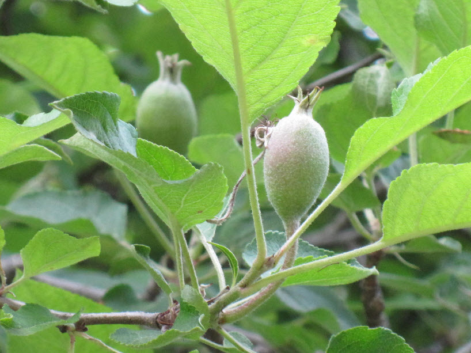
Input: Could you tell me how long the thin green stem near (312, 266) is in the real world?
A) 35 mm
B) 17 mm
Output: A) 35 mm
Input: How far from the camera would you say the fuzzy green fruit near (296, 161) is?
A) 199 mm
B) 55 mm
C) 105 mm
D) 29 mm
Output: A) 199 mm
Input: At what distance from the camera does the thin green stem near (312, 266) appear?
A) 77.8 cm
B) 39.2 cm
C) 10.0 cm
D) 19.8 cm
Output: D) 19.8 cm
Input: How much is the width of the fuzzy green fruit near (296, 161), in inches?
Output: 0.6 in
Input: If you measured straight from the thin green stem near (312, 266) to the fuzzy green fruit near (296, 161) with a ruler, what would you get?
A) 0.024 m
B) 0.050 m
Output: A) 0.024 m
